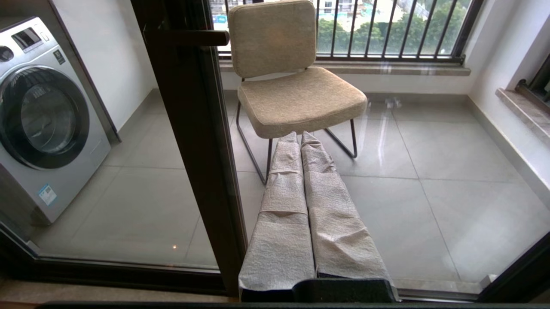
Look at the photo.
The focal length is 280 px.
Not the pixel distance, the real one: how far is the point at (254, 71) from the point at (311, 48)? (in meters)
0.372 meters

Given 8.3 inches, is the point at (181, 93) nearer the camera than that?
no

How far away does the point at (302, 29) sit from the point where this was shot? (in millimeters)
1578 millimeters

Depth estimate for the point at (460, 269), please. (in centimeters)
114.9 centimeters

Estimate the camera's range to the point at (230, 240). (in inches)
30.8 inches

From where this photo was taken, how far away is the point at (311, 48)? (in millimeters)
1657 millimeters

